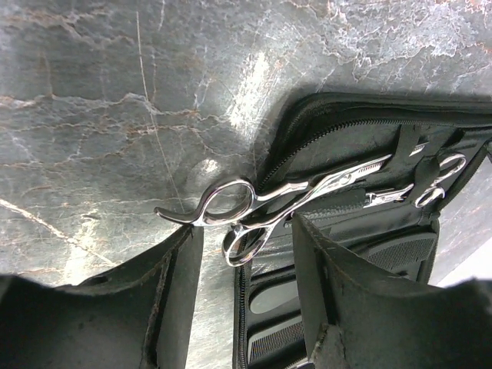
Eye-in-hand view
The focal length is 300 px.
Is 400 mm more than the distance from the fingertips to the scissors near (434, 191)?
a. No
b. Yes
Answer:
b
